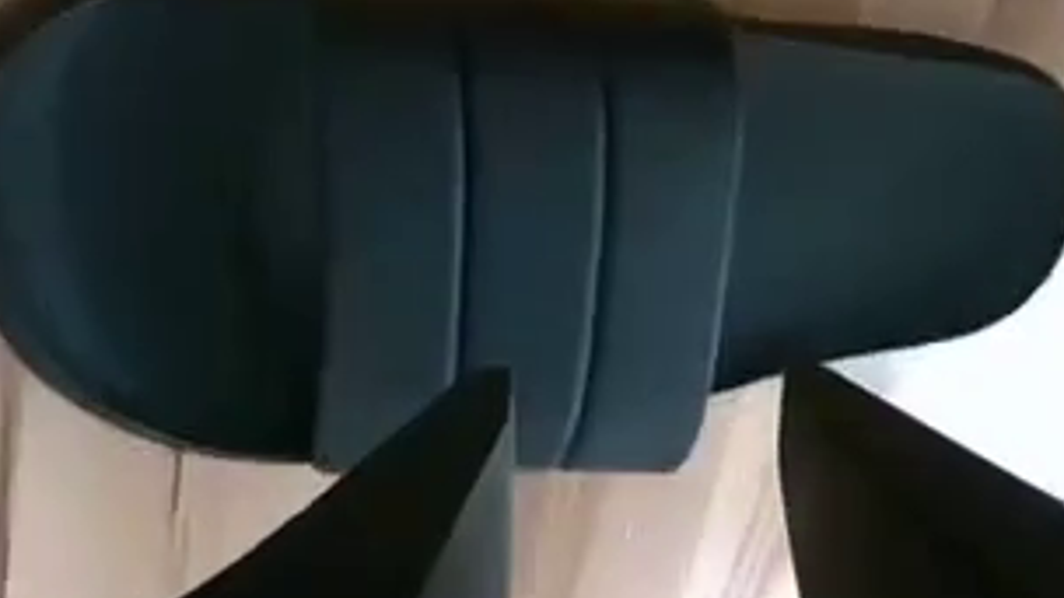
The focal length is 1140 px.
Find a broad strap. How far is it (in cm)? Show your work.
Position in the image: (530, 99)
Opposite edges: (330, 220), (729, 227)
Span in pixels = √((729 - 330)² + (227 - 220)²) = 399 px
Real span ≈ 7.2 cm
Depth = focal length · real span / span in pixels = 1140 · 7.2 / 399 = 20.6 cm
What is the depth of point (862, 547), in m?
0.09
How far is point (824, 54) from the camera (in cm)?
24.5
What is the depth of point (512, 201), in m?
0.20
